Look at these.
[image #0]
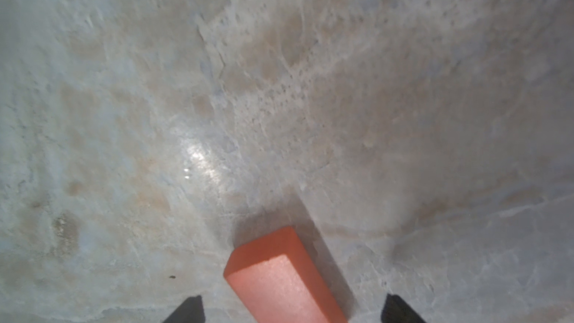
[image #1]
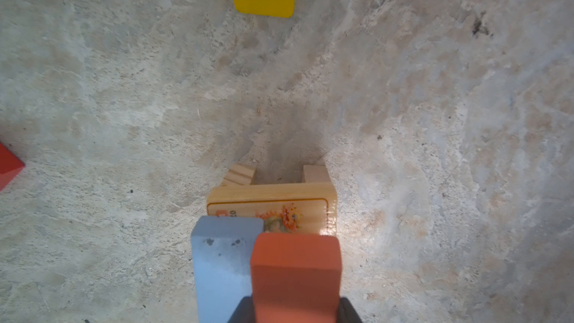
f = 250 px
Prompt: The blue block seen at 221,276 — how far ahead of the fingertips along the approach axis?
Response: About 1.5 cm, forward only.

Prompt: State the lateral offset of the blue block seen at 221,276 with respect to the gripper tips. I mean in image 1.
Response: About 3.0 cm left, I think.

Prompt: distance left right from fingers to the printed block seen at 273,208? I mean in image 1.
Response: I'd say 0.8 cm left.

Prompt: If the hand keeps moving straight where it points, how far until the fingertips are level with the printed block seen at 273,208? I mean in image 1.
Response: About 3.2 cm, forward only.

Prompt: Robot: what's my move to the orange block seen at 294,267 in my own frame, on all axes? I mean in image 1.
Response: 0.1 cm right, 2.8 cm up and 0.7 cm back, gripper frame.

